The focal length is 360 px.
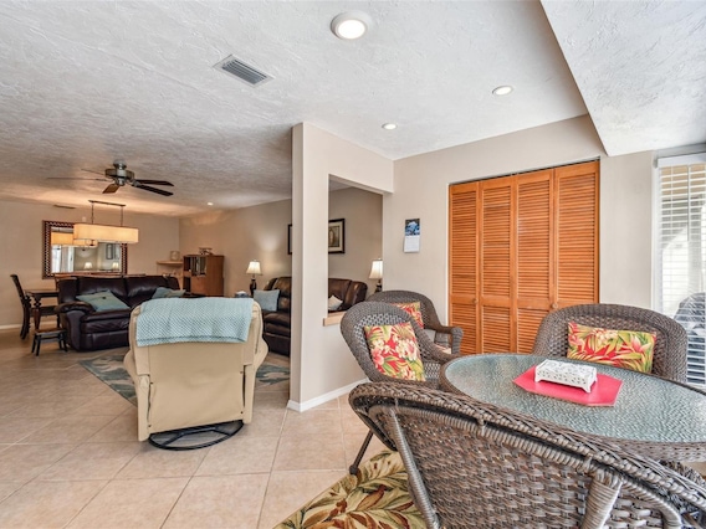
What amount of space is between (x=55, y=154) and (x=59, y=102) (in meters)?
1.63

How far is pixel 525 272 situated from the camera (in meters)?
3.30

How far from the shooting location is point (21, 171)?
177 inches

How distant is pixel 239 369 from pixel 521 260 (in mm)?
2604

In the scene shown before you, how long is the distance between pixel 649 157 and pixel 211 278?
24.0 ft

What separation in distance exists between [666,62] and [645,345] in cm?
148

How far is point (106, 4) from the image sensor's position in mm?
1644

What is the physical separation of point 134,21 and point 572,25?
204 centimetres

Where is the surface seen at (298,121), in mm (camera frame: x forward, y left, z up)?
(3020, 466, 1224)

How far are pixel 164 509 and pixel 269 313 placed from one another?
3.51m

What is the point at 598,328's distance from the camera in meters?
2.35

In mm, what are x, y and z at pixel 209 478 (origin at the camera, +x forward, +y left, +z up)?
(2014, 829, -1233)

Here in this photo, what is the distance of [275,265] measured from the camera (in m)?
6.87

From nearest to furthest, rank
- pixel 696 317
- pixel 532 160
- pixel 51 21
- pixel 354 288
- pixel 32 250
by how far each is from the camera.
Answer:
pixel 51 21 → pixel 696 317 → pixel 532 160 → pixel 354 288 → pixel 32 250

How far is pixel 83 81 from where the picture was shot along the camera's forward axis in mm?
2340

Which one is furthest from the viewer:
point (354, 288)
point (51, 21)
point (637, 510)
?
point (354, 288)

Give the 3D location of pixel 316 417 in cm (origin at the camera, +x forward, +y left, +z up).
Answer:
(287, 30, -124)

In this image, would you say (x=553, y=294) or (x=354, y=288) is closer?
(x=553, y=294)

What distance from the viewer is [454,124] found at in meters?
3.12

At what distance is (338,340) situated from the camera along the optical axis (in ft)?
11.1

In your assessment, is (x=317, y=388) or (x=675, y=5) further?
(x=317, y=388)

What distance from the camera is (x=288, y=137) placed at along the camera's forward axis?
3404 millimetres

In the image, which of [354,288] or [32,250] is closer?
[354,288]
